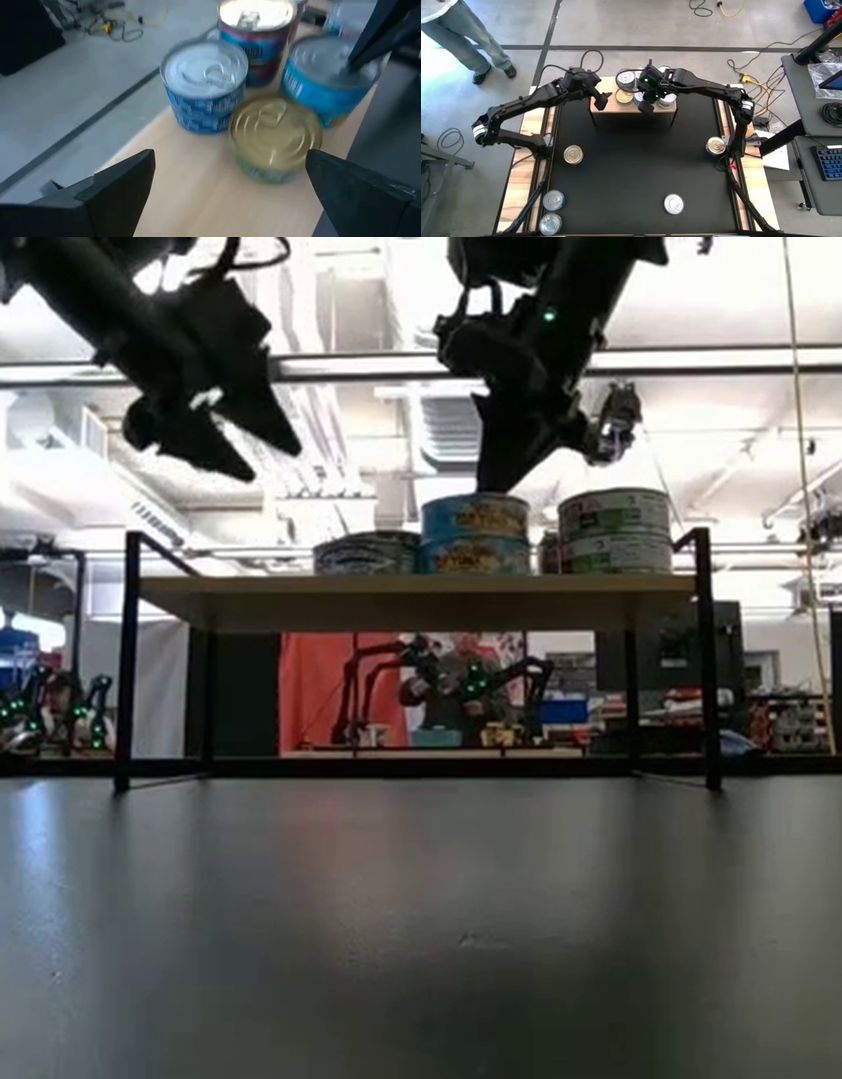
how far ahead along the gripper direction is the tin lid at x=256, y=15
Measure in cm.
Close to 14.9 centimetres.

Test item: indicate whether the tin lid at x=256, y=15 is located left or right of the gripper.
Right.

